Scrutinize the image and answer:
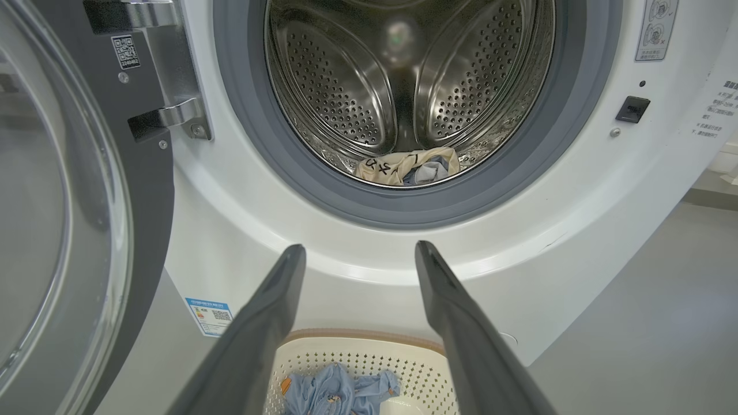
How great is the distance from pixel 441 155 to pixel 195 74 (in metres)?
0.309

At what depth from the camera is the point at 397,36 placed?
0.456 m

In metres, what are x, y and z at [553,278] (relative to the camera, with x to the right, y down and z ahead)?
(0.218, 0.091, 0.331)

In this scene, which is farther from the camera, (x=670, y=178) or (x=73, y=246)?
(x=670, y=178)

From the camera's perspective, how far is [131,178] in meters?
0.187

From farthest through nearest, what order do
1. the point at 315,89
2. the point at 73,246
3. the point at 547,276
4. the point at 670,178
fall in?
the point at 315,89 > the point at 547,276 > the point at 670,178 > the point at 73,246

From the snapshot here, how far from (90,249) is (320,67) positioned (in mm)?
401

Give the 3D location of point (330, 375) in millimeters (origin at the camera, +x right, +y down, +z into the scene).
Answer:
(-52, 234, 379)

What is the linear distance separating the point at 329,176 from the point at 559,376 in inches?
20.47

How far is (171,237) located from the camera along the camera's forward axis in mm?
320

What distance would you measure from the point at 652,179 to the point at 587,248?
9.1 cm

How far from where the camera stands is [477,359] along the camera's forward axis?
62 millimetres

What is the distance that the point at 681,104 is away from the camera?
216mm

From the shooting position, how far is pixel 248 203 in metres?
0.301

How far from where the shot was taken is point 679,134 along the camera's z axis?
225 millimetres

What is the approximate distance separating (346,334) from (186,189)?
0.843ft

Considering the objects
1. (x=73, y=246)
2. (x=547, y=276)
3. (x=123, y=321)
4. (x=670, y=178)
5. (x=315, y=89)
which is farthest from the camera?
(x=315, y=89)

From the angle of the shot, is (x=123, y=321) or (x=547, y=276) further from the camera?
(x=547, y=276)

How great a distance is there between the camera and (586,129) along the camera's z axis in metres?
0.246

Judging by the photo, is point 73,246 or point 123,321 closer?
point 73,246

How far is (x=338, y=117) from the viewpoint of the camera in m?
0.512

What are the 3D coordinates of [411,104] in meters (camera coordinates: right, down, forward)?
(0.079, -0.180, 0.526)

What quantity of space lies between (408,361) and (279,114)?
35.4cm
